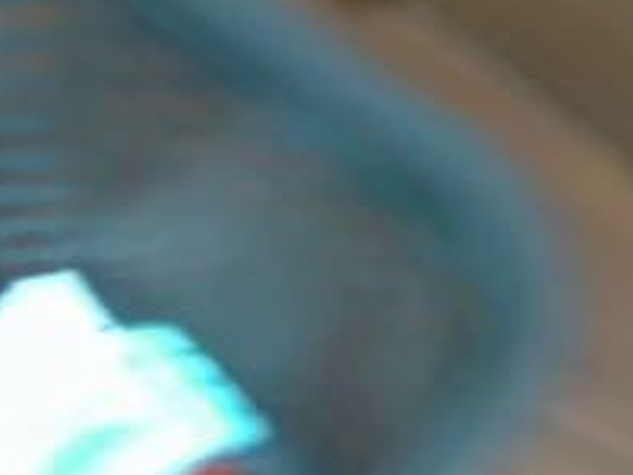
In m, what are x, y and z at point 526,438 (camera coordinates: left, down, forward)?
(-0.117, 0.112, 0.557)

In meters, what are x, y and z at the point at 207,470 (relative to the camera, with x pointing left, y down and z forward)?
(0.051, 0.113, 0.502)

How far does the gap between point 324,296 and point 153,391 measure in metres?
0.139

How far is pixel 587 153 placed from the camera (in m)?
0.665

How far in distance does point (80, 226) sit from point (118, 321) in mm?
54

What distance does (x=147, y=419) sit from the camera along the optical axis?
0.519 metres

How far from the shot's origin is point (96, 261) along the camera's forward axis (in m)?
0.545

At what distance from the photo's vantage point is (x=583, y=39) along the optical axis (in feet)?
2.165

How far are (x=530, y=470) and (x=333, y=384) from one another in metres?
0.153

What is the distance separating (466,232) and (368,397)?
144mm

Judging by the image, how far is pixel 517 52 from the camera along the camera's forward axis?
0.711 meters

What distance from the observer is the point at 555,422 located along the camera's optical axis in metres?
0.563

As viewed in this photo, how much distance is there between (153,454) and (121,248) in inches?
4.14

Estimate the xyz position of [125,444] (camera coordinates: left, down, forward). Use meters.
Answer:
(0.091, 0.101, 0.509)

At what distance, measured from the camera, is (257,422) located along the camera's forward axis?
0.526 metres

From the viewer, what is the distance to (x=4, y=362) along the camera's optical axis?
525 mm

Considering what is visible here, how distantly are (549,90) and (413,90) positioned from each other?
0.094m

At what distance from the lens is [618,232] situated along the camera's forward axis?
63.2 centimetres
